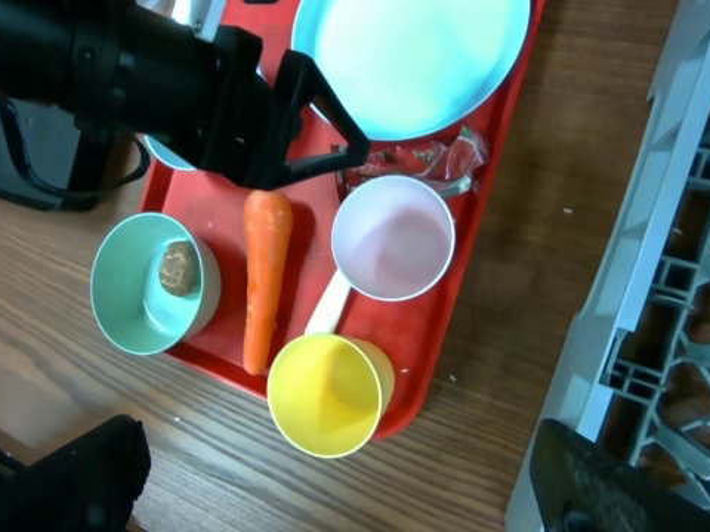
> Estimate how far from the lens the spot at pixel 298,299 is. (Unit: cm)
39.7 cm
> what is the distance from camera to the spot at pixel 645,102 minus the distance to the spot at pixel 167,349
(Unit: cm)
-9.0 cm
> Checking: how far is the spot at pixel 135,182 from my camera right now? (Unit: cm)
46.4 cm
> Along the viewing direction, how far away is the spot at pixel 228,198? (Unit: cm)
42.7 cm
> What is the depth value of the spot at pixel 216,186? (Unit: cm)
43.2 cm
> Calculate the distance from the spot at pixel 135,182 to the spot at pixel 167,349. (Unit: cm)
17.0 cm
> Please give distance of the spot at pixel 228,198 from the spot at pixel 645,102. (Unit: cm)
33.0 cm
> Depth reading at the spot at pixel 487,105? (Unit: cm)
36.3 cm
